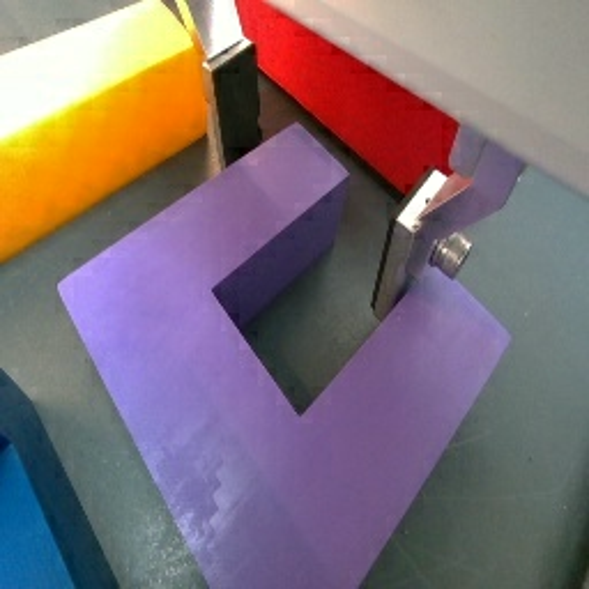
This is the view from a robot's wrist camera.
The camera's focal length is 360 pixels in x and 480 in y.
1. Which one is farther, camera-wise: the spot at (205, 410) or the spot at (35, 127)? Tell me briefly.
The spot at (35, 127) is more distant.
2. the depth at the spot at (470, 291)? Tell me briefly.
The camera is 15.7 cm from the spot at (470, 291).
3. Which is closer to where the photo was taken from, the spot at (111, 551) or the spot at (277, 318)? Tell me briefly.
That would be the spot at (111, 551).
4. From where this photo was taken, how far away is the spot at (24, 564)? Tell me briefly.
7.0 cm or so.
